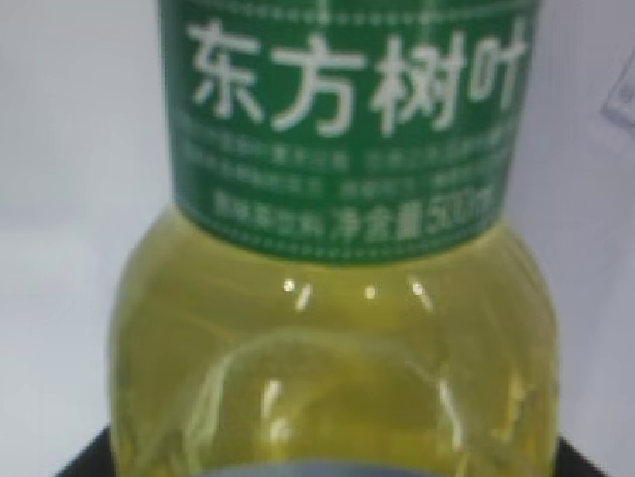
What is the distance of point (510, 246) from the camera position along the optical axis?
241 millimetres

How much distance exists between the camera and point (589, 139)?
0.232 metres

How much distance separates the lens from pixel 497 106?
0.232 m

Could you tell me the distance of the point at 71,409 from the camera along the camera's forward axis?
0.793 feet

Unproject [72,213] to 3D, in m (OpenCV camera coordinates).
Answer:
(-0.082, -0.008, 0.232)

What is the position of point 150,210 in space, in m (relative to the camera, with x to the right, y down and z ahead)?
(-0.056, -0.009, 0.233)

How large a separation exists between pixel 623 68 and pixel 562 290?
0.075 metres

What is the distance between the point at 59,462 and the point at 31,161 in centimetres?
10.5

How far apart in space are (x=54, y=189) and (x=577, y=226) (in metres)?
0.176

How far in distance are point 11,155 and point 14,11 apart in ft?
0.149

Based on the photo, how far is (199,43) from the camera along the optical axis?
22.7cm

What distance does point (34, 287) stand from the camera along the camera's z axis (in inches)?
9.28

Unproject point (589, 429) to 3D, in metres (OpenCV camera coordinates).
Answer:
(0.096, 0.068, 0.247)

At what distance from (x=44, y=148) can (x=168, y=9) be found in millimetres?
61

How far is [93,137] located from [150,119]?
20 mm

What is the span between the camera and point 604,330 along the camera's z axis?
0.242 m

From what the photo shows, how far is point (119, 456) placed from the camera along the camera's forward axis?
9.1 centimetres

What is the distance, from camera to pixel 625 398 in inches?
9.66
